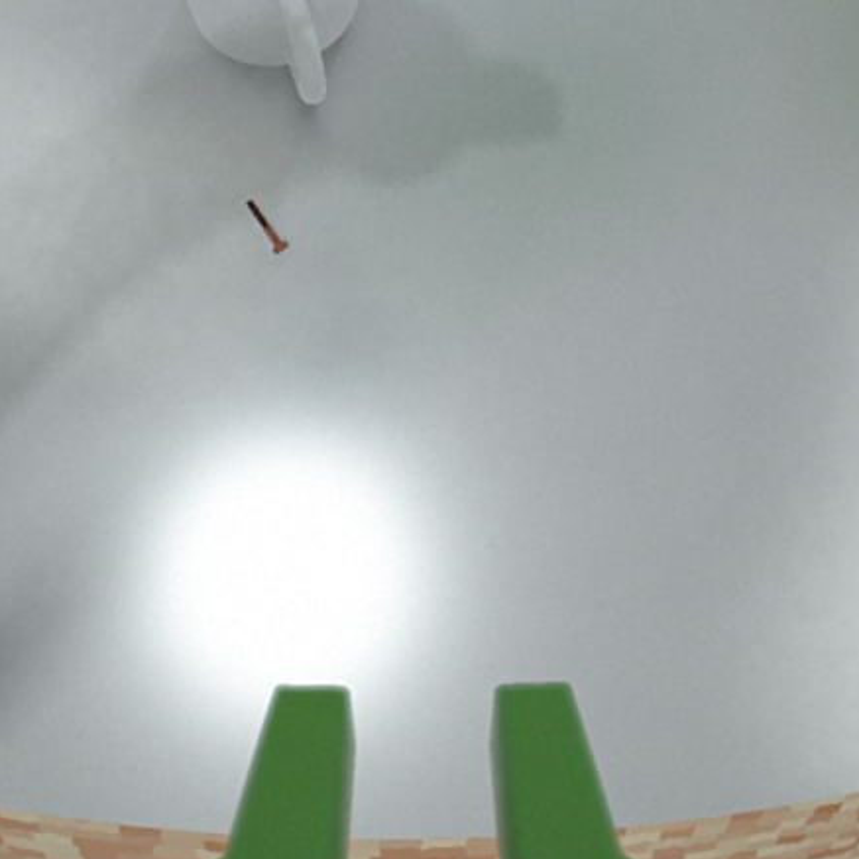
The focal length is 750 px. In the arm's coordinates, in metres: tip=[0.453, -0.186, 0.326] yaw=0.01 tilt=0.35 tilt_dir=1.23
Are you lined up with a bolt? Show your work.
Bolt: pixel (268, 229)
Where the gripper would land: (347, 404)
Gap right in the image ~ -0.036 m
Gap up in the image ~ 0.084 m
Image right, in the arm's axes = (cos(yaw), sin(yaw)) = (cos(0.01), sin(0.01)) = (1.000, 0.010)
Image up, in the arm's axes = (-sin(yaw), cos(yaw)) = (-0.010, 1.000)
Move = gap right * image right + gap up * image up = -0.036 * (1.000, 0.010) + 0.084 * (-0.010, 1.000) = (-0.037, 0.084) m
Goal = tip + move = (0.453, -0.186) + (-0.037, 0.084) = (0.416, -0.102) m
Length of the move = sqrt((-0.037)**2 + 0.084**2) = 0.092 m
Lined up (within 0.02 m)? 0.092 >= 0.02, so no
